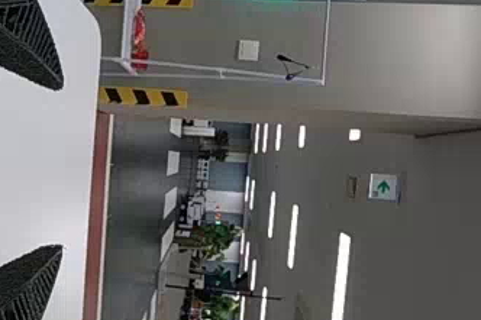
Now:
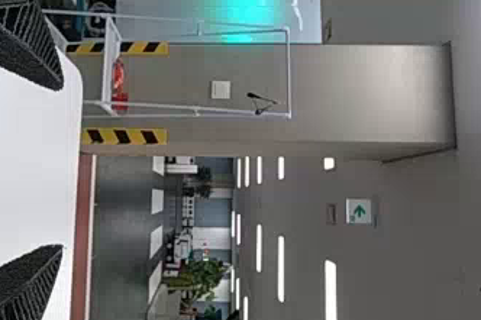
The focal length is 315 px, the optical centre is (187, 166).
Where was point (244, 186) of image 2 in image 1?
[261, 151]
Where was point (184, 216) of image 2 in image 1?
[199, 178]
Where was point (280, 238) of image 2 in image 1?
[294, 206]
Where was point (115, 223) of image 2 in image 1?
[130, 183]
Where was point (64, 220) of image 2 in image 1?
[77, 197]
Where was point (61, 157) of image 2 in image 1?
[74, 125]
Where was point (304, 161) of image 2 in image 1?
[330, 131]
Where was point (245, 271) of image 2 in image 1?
[256, 236]
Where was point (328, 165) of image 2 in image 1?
[353, 137]
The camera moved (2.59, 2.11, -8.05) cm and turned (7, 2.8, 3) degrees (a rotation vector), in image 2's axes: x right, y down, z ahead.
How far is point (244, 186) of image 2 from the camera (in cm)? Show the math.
In image 1: (261, 151)
Lens distortion: small
Without the rotation = (261, 151) rotated by (-7, -2.8, -3) degrees = (245, 186)
Shift in x = 245 - 244 = 1 px, too small to triangulate
Depth by eye ≈ 894.0 cm
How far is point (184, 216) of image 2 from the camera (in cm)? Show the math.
In image 1: (199, 178)
Lens distortion: small
Without the rotation = (199, 178) rotated by (-7, -2.8, -3) degrees = (185, 217)
Shift in x = 185 - 184 = 1 px, too small to triangulate
Depth by eye ≈ 1018.7 cm
